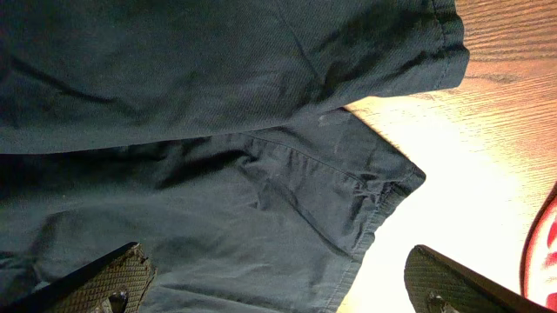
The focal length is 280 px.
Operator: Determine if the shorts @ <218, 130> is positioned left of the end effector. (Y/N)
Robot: Y.
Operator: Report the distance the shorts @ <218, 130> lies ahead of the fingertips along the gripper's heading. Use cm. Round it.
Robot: About 8 centimetres.
